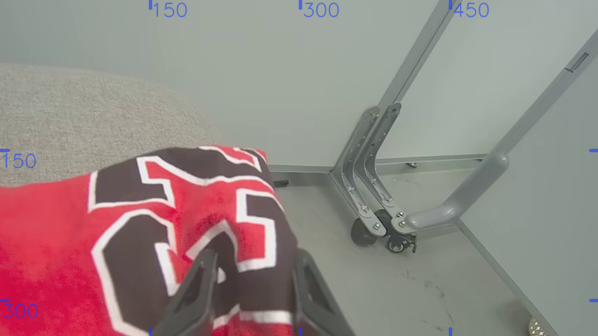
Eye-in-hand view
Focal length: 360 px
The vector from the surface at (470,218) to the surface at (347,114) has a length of 0.31 m.
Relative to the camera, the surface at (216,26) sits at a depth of 0.56 m.
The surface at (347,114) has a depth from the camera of 0.78 m.
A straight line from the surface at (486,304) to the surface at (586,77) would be 0.51 m long.
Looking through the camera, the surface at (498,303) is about 0.86 m away.
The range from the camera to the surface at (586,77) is 0.57 m.
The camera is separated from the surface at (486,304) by 0.84 m.
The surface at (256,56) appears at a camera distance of 0.62 m.
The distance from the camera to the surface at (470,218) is 0.70 m.
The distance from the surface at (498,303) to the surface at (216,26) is 0.85 m.
